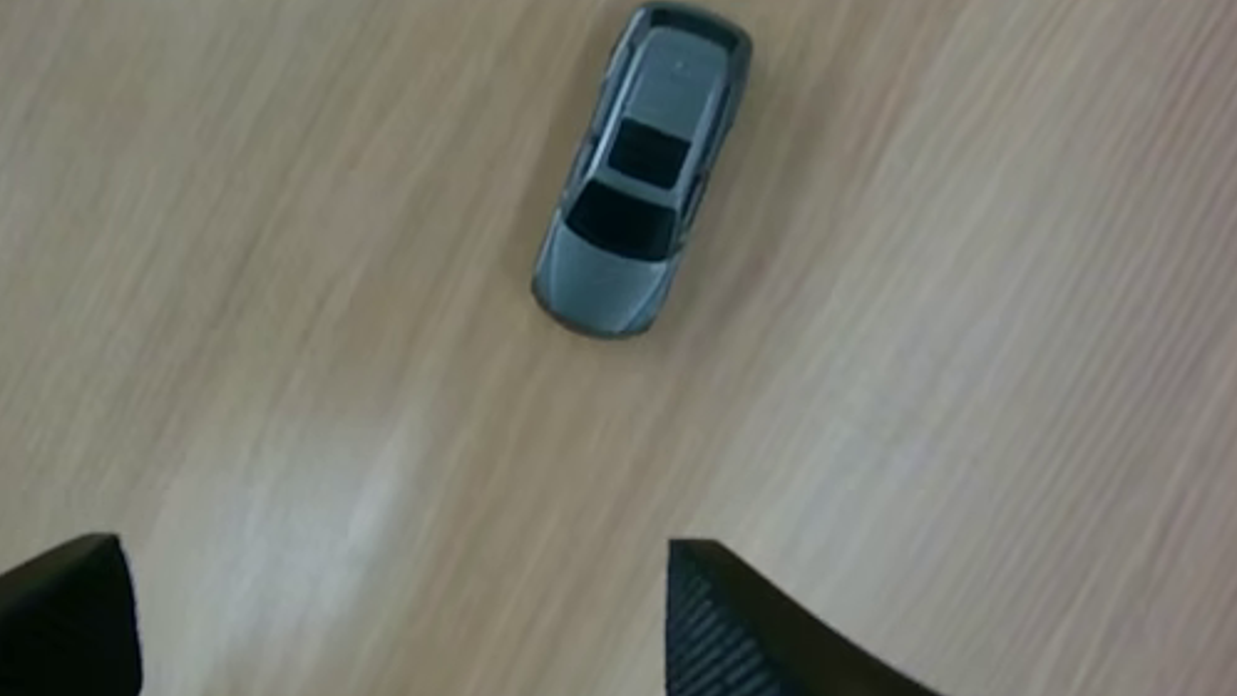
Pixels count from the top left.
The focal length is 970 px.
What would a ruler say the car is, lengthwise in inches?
2.6 inches
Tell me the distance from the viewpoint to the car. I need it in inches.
7.5 inches
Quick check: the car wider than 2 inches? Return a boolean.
false
